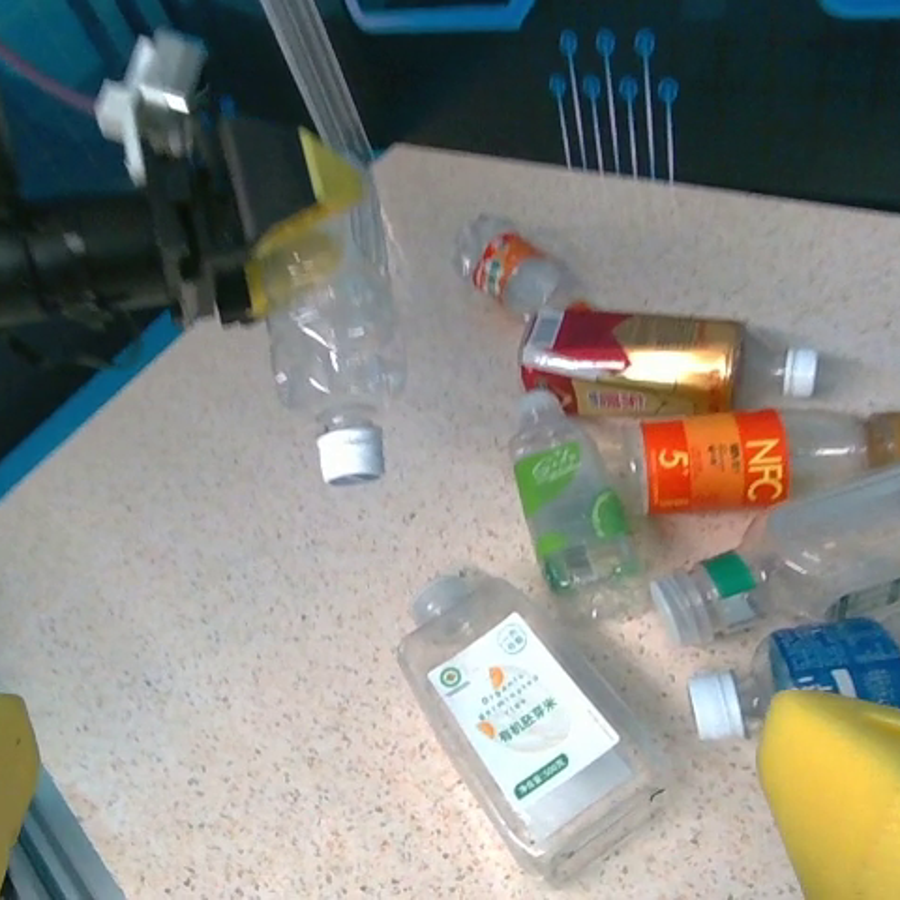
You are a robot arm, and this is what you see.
Reading the scene right to left like a line of text, which comes first, the flat white-labelled bottle at pixel <533, 722> or the orange NFC bottle at pixel <745, 462>?
Answer:
The orange NFC bottle
If the green-labelled bottle at pixel <569, 499> were pushed straight toward the orange NFC bottle at pixel <745, 462>, which way would it move from the camera's view, right or left?
Answer:
Right
Using screen coordinates where y increases downward, is the dy needed to move a cursor from the blue-labelled bottle at pixel <829, 657> to the green-labelled bottle at pixel <569, 499> positive or negative?
Answer:
Negative
